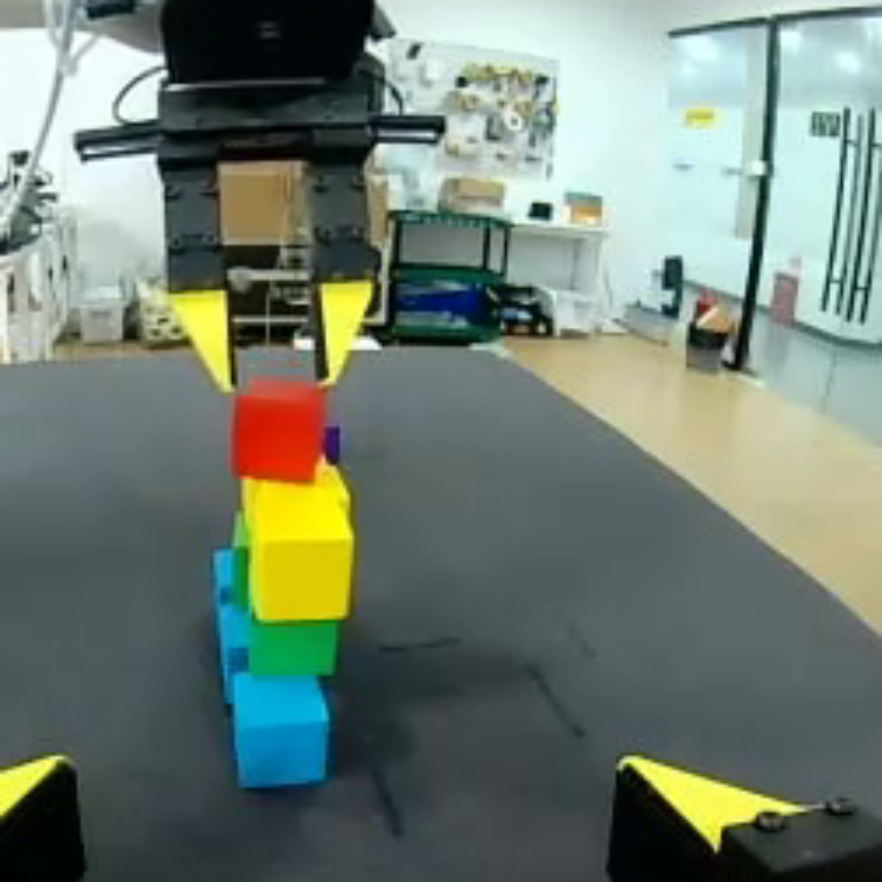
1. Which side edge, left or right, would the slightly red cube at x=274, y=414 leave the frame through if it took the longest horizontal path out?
right
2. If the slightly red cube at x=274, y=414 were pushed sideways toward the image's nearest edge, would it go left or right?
left
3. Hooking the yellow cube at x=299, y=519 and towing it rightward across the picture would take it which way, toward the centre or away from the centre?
toward the centre
